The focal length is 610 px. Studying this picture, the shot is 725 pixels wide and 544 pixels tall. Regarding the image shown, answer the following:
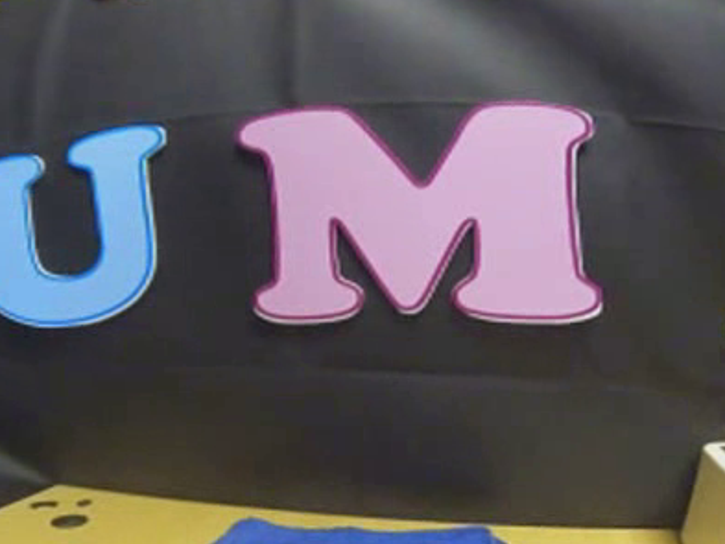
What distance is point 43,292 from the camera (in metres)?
0.73

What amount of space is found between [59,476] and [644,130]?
3.392 feet

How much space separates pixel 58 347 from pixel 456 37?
705 millimetres

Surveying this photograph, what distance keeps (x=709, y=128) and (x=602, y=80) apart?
0.473ft

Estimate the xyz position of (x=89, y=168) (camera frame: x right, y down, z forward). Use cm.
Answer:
(-35.2, -17.6, 72.3)

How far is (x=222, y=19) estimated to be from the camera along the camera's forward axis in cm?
71.7

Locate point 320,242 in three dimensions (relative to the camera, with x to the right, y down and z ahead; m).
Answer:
(-0.048, -0.040, 0.682)

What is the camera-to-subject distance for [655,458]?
0.64 metres

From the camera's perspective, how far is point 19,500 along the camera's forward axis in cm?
79.8

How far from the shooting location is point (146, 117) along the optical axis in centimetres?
72.5

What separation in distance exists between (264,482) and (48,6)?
91.0 cm

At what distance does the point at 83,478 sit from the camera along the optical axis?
0.83 m

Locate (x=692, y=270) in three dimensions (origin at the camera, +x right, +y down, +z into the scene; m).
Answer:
(0.384, -0.027, 0.620)

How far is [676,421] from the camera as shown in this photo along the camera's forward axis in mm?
626

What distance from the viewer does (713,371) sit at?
61.3 centimetres

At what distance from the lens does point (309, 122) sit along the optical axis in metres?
0.69

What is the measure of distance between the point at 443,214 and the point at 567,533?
1.546ft

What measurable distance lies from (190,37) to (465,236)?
46.8 cm
